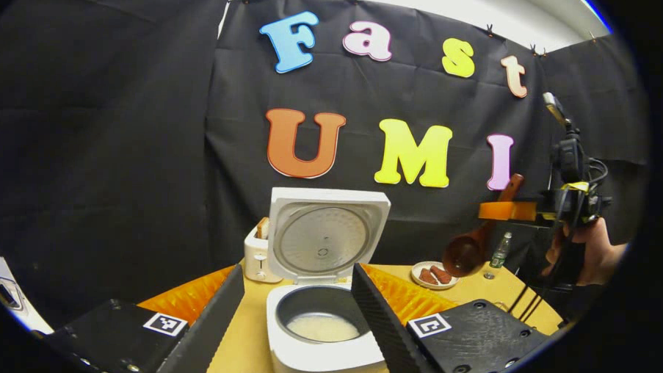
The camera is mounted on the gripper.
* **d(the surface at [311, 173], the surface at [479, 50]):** 109cm
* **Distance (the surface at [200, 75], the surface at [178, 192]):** 51cm
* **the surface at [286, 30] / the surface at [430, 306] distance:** 109cm
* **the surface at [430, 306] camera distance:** 9cm
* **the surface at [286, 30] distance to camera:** 77cm
